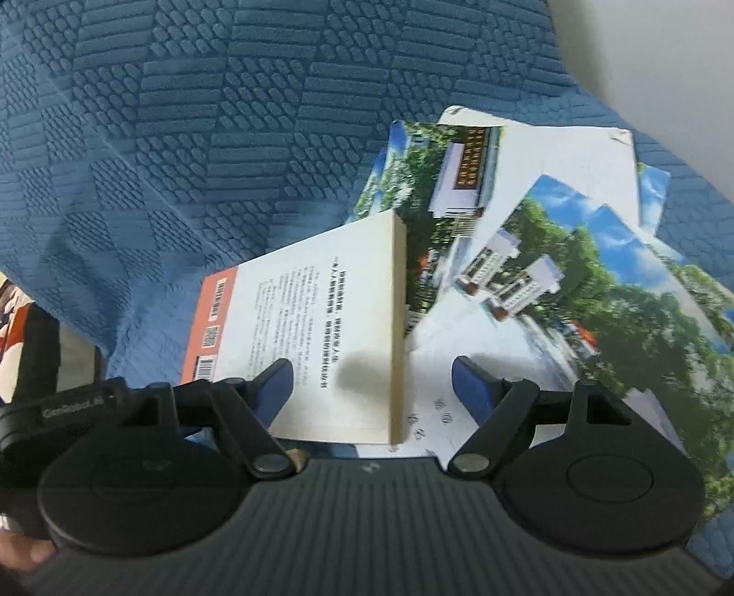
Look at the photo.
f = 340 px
> So is pixel column 147, row 325 further from the camera than 70 cm, would you say?
No
> Is it the case that pixel column 410, row 354 is closer to the camera than pixel column 663, row 332?
No
> Looking at this photo, what's the depth of pixel column 471, row 171?
21.1 cm
> Of pixel column 354, row 51 and pixel column 533, row 413, which sits deeper in the scene?
Pixel column 354, row 51
> What is the distance between the camera and pixel column 477, row 326?
16.1 cm
> In the actual world, pixel column 471, row 171 is how far from pixel column 354, row 51?
13.1 cm
